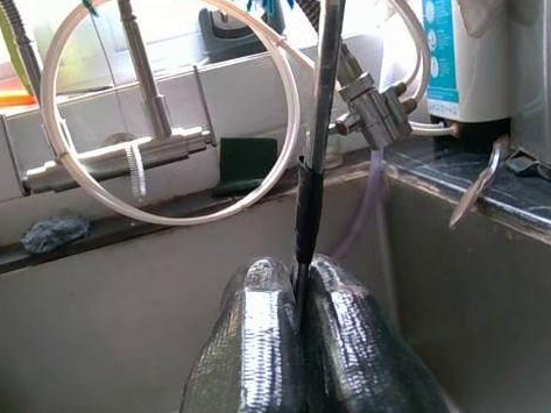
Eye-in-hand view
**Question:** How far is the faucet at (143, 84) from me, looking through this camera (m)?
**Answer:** 0.436 metres

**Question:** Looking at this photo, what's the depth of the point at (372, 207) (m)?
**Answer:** 0.490 metres

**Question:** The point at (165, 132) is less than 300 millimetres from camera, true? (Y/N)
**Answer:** N

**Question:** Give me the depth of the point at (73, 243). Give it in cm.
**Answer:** 43.8 centimetres

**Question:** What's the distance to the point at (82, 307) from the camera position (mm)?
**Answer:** 452 millimetres

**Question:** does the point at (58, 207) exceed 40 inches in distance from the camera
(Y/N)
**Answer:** N

